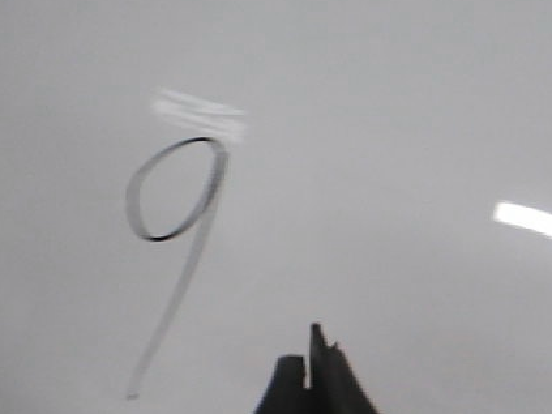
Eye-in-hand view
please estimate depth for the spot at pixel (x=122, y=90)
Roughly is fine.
About 44 cm
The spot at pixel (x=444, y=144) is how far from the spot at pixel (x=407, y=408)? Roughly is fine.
About 15 cm
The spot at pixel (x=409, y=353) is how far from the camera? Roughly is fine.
About 35 cm
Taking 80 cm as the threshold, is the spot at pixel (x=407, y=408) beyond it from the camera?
No
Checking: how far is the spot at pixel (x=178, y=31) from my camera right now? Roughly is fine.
About 43 cm
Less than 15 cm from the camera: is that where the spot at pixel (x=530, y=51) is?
No
